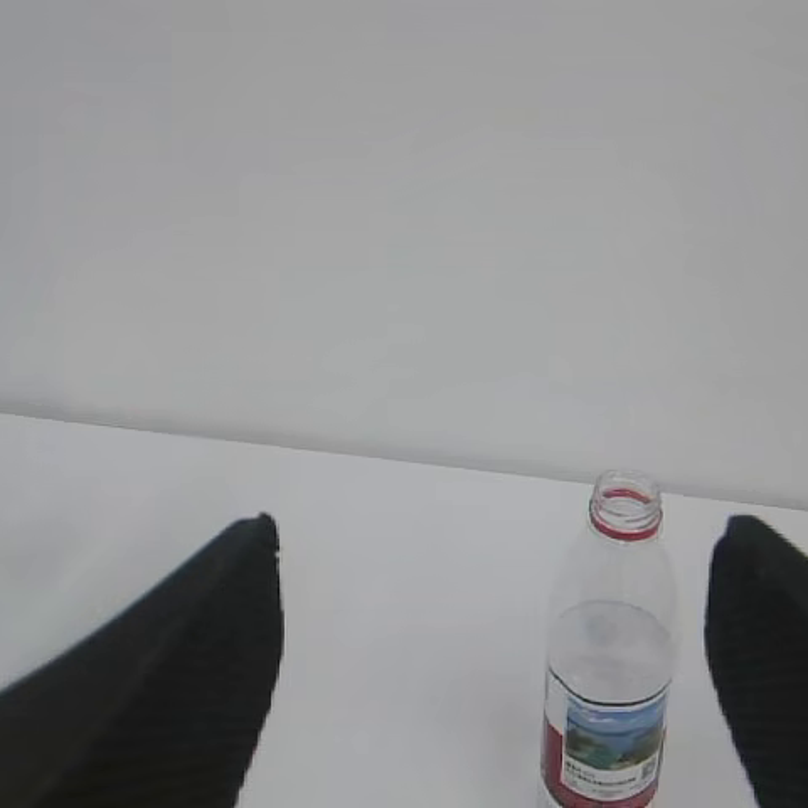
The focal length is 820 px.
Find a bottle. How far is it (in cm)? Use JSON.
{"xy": [613, 638], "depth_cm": 36.4}
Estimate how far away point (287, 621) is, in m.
0.568
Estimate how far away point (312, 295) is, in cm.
67.7
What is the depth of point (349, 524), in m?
0.654
